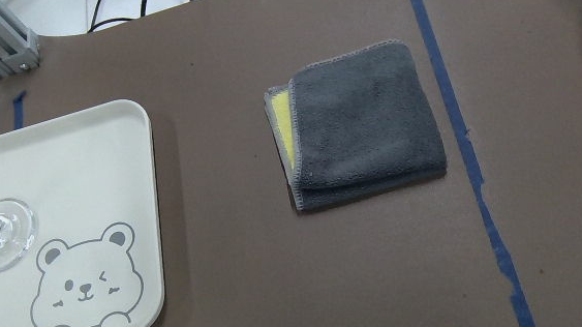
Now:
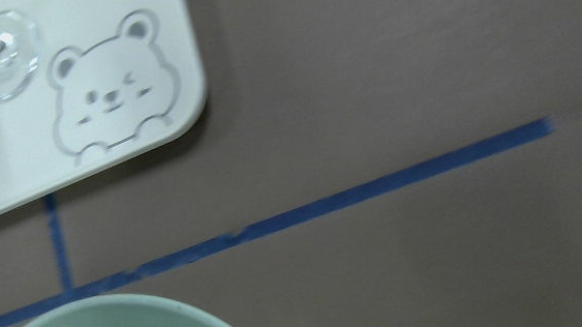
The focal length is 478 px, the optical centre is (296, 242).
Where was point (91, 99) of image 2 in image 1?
[68, 287]
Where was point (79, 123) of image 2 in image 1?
[53, 305]
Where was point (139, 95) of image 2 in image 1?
[108, 292]
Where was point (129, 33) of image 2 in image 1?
[110, 239]
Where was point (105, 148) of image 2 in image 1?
out of view
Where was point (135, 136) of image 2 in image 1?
[99, 326]
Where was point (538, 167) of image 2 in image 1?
out of view
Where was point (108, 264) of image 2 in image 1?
out of view
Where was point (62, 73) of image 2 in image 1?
[48, 260]
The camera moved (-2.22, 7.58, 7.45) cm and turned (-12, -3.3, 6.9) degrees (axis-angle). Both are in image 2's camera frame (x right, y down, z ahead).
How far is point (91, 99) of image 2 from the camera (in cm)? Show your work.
In image 1: (68, 287)
Lens distortion: small
Corrected for the turn = (68, 287) rotated by (12, 3.3, -6.9) degrees = (102, 212)
Disparity in y = 212 - 99 = 113 px
Pixels from centre = 212 - 242 = -30 px
Depth = (focal length * move down - pixels from centre * move ahead) / disparity = (478 * 7.58 - (-30) * 7.45) / 113 = (3623.24 - (-223.5)) / 113 = 3846.74 / 113 = 34.0 cm
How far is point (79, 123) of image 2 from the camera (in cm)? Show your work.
In image 1: (53, 305)
Lens distortion: small
Corrected for the turn = (53, 305) rotated by (12, 3.3, -6.9) degrees = (92, 230)
Disparity in y = 230 - 123 = 107 px
Pixels from centre = 230 - 242 = -12 px
Depth = (focal length * move down - pixels from centre * move ahead) / disparity = (478 * 7.58 - (-12) * 7.45) / 107 = (3623.24 - (-89.4)) / 107 = 3712.64 / 107 = 34.7 cm
